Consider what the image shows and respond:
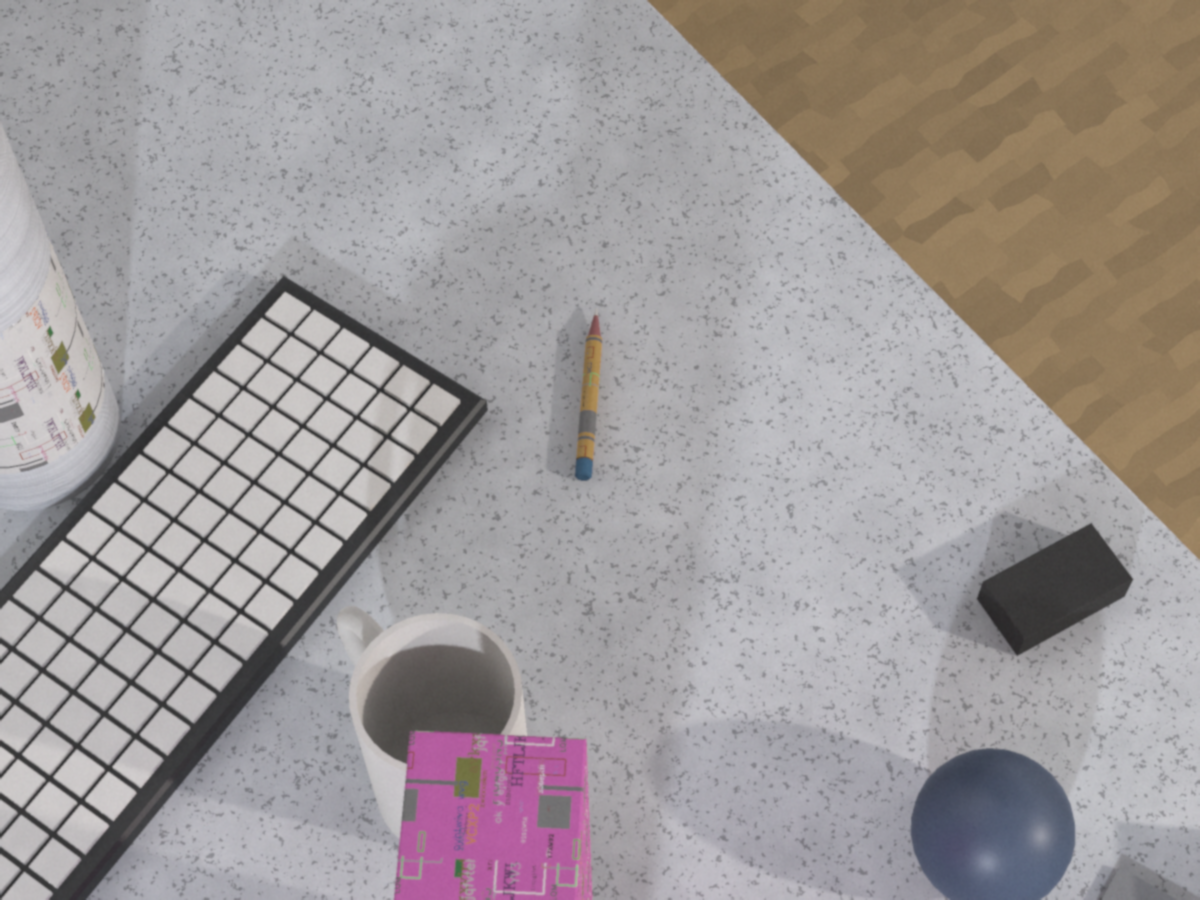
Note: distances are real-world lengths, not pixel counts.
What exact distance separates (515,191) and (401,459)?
0.585ft

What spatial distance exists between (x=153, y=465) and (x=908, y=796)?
0.396 m

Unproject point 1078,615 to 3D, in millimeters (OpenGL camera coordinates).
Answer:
(226, -78, -1036)

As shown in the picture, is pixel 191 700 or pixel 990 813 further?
pixel 191 700

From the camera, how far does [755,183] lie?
1.167 m

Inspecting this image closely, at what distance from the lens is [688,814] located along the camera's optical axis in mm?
1003

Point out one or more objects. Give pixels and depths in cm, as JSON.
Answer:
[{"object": "pen", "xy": [589, 402], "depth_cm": 109.5}, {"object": "ball", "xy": [993, 827], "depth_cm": 92.7}]

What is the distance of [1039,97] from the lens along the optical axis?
2.080m

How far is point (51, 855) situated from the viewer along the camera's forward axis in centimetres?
97.9

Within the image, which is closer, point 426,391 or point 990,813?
point 990,813

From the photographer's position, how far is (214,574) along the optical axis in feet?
3.422

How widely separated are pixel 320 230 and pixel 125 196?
108 mm

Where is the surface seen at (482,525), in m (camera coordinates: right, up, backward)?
(-0.058, -0.037, -1.073)

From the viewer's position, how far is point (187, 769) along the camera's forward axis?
3.304 ft

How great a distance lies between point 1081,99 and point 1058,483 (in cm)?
108.2

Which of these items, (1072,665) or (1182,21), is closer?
(1072,665)

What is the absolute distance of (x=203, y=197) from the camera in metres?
1.165

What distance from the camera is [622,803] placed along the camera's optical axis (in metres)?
1.006
